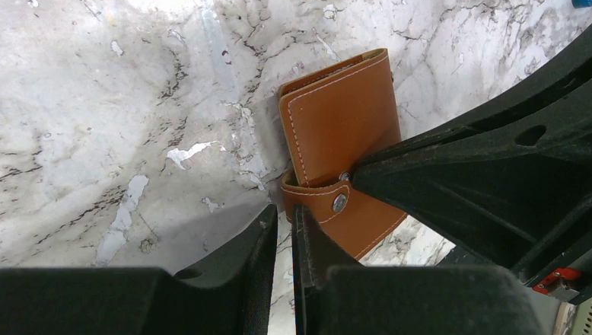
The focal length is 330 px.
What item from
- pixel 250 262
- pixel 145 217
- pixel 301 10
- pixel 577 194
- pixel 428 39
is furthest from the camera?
pixel 428 39

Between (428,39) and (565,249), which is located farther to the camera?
(428,39)

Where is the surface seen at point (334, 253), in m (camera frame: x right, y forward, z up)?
(0.010, 0.088, -0.023)

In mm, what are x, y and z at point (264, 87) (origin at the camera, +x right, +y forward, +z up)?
(-14, 150, 36)

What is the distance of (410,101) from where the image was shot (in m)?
0.214

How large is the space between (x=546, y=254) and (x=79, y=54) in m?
0.180

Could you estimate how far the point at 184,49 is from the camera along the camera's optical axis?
127 millimetres

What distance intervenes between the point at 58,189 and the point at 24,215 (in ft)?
0.040

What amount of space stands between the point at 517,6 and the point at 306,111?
0.249m

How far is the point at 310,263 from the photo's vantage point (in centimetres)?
8.1

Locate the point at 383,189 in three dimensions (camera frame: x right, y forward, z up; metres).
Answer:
(0.042, 0.157, -0.011)

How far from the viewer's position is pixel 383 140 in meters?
0.180

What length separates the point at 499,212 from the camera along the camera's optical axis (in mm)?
130

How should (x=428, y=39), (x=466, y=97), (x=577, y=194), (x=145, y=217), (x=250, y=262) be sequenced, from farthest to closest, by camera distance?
(x=466, y=97)
(x=428, y=39)
(x=145, y=217)
(x=577, y=194)
(x=250, y=262)

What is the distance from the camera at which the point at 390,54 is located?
19.5cm

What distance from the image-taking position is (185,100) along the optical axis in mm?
131

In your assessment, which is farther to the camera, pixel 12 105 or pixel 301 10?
pixel 301 10

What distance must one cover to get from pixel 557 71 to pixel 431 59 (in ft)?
0.360

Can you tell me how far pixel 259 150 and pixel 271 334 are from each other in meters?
0.106

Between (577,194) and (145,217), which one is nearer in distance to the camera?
(577,194)

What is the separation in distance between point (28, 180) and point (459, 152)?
0.151m

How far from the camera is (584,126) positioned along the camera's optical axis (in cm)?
9.2

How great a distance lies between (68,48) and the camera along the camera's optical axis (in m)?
0.106
